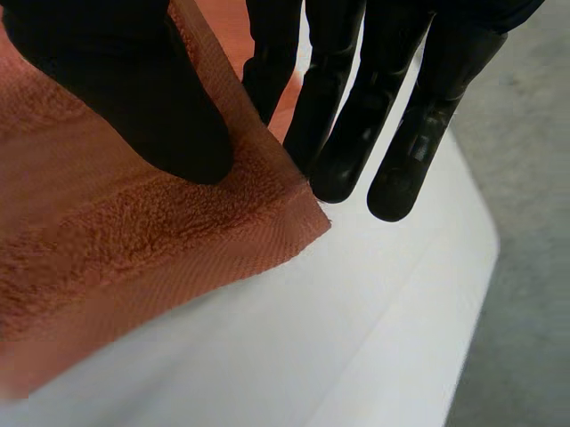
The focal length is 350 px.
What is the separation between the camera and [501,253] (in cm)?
61.5

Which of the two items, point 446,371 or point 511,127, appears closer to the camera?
point 446,371

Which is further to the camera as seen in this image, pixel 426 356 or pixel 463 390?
pixel 463 390

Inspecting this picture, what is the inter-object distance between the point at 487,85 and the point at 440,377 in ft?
1.420

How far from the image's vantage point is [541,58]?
1.593 ft

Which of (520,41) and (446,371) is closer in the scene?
(446,371)

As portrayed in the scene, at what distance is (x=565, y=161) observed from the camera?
0.513 metres

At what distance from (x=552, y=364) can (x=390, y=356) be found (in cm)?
53.1

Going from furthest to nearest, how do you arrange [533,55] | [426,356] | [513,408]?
[513,408] > [533,55] > [426,356]

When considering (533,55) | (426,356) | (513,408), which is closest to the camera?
(426,356)

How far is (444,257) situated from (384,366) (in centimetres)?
19.2

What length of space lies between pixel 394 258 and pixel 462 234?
19.4 centimetres

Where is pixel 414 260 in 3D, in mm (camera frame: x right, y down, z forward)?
(147, 55, 387)

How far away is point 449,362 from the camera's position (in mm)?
378

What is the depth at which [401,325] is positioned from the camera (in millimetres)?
337

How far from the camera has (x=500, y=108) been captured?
0.536 m

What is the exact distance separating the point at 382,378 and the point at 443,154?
0.362 m

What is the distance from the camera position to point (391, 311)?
1.091 ft

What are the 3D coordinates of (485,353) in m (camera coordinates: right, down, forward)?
(0.416, 0.292, 0.709)

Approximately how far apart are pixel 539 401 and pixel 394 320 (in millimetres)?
587

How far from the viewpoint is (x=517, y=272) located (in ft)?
2.004

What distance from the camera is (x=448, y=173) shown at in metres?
0.522

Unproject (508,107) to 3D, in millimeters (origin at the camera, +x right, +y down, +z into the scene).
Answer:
(346, -158, 529)
